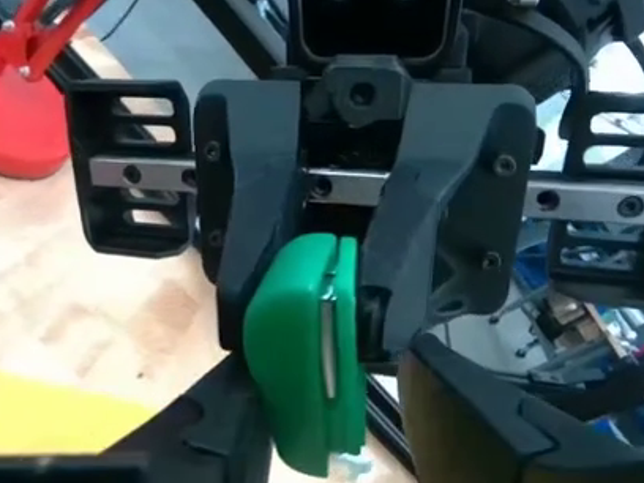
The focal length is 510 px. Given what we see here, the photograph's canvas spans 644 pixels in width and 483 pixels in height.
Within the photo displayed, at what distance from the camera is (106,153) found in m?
0.161

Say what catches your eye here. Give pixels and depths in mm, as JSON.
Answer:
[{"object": "green stapler", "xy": [307, 348], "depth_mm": 72}]

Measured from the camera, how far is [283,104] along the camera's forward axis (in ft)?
0.415

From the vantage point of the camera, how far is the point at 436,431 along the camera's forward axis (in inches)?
3.35

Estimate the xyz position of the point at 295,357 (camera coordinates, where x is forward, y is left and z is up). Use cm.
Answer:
(7.3, 0.4, -1.7)

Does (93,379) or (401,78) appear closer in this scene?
(401,78)

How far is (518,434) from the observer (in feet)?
0.212

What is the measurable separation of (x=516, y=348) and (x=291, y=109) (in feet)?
19.304

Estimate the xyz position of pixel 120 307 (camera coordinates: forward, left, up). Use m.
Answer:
(0.425, 0.173, -0.056)

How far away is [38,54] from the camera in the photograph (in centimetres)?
39.9

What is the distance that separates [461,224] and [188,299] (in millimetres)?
416

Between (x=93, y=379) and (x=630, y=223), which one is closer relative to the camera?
(x=630, y=223)

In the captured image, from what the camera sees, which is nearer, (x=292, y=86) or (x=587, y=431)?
(x=587, y=431)

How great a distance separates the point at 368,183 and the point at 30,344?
0.989 ft

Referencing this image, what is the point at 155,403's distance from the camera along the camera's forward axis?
0.395 meters

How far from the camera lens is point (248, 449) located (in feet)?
0.235

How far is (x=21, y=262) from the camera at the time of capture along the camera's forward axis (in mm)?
369

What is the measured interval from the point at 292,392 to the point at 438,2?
0.120m
